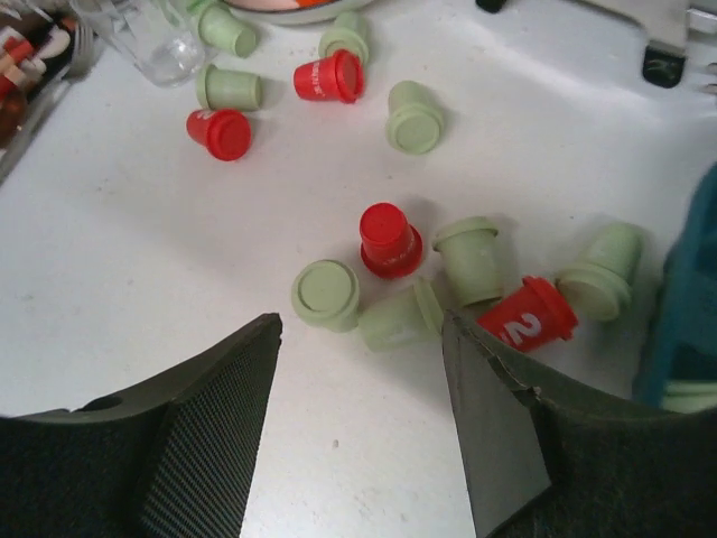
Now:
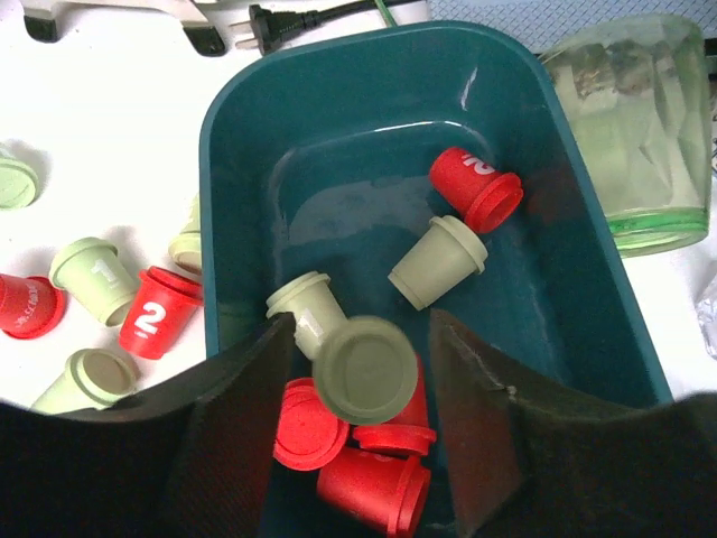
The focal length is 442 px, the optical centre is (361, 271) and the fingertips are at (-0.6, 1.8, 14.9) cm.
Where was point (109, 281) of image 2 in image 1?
[491, 269]
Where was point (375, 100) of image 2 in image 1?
out of view
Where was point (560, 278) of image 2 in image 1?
out of view
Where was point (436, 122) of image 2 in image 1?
out of view
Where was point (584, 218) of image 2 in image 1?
out of view
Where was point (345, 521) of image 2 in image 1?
out of view
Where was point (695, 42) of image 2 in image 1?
out of view
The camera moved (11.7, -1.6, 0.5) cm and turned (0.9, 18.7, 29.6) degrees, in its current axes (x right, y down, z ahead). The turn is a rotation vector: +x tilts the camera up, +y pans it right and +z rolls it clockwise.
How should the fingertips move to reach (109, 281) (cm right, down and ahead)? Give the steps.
Match in image 1: (491, 269)
Lens distortion: small
With the camera's turn undone = (491, 269) rotated by (-0.9, -18.7, -29.6) degrees = (334, 250)
Shift in x = 334 − 109 = 225 px
Pixels from centre = 334 − 361 = -27 px
Depth = (focal length × move right − pixels from centre × move ahead) / shift = (442 × 11.7 − (-27) × 0.5) / 225 = (5171.4 − (-13.5)) / 225 = 5184.9 / 225 = 23.0 cm
Right of the camera ≈ -13.3 cm
Down from the camera ≈ 0.5 cm
From the fingertips = (right, down, depth) − fingertips = (-13.3, 0.5, 23.0) − (-0.6, 1.8, 14.9) = (-12.7, -1.3, 8.1) cm
Would the fingertips close on that exact spot? no
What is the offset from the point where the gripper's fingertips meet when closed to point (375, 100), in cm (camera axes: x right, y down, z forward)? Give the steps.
Match in image 1: out of view, so can't triangulate
Depth by eye ≈ 24.6 cm
Right of the camera = (x − centre x) × depth / focal length = (375 − 361) × 24.6 / 442 = 0.8 cm
Down from the camera = (y − centre y) × depth / focal length = (100 − 271) × 24.6 / 442 = -9.5 cm
From the fingertips = (right, down, depth) − fingertips = (0.8, -9.5, 24.6) − (-0.6, 1.8, 14.9) = (1.4, -11.3, 9.7) cm
Would the fingertips close on that exact spot? no
